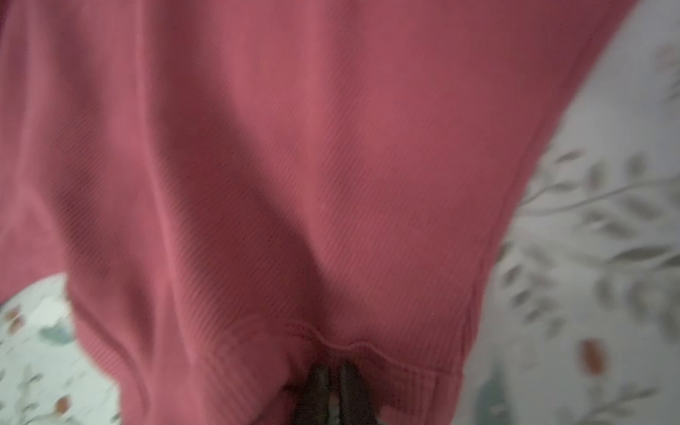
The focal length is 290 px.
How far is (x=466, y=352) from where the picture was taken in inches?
3.55

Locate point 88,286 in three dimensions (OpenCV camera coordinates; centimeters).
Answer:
(-11.3, 3.1, 12.8)

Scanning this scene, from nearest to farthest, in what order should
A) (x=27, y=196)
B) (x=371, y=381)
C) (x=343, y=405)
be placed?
(x=343, y=405)
(x=371, y=381)
(x=27, y=196)

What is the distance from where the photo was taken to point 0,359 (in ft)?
0.500

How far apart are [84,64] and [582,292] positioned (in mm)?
217

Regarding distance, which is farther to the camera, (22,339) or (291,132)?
(22,339)

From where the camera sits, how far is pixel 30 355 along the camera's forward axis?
0.146m

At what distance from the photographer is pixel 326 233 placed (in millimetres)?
102

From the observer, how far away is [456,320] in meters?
0.092

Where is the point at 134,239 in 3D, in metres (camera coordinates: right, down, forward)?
(-0.091, 0.011, 0.126)

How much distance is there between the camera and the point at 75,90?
13.6 cm

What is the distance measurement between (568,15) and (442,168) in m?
0.055

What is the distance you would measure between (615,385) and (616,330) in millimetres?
14

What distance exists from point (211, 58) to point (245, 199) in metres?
0.054

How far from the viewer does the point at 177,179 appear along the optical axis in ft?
0.353

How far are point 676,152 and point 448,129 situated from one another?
5.9 cm

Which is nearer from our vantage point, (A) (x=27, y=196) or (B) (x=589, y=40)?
(B) (x=589, y=40)

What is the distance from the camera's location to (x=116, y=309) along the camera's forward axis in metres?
0.126

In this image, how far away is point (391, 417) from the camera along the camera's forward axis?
9.3 cm

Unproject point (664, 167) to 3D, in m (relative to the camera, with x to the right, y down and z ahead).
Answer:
(0.089, -0.011, 0.081)

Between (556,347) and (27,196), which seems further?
(27,196)

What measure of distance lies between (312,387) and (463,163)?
0.078 metres

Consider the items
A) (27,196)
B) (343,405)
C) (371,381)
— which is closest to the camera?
(343,405)
